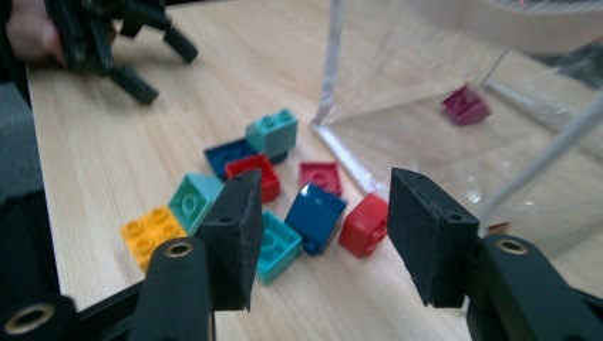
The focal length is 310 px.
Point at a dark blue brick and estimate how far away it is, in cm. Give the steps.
Pixel: (317, 216)
Endpoints: (303, 241), (327, 192)
Size in pixels = sqrt((327 - 303)**2 + (241 - 192)**2) = 55 px
Actual size ~ 3.7 cm
Depth = focal length * actual size / size in pixels = 310 * 3.7 / 55 = 20.9 cm
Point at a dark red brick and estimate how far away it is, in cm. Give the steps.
Pixel: (467, 107)
Endpoints: (452, 92), (476, 122)
Size in pixels = sqrt((476 - 452)**2 + (122 - 92)**2) = 38 px
Actual size ~ 4.1 cm
Depth = focal length * actual size / size in pixels = 310 * 4.1 / 38 = 33.4 cm
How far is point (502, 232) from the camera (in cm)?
17.9
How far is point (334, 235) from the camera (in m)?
0.220
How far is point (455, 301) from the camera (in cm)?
7.4
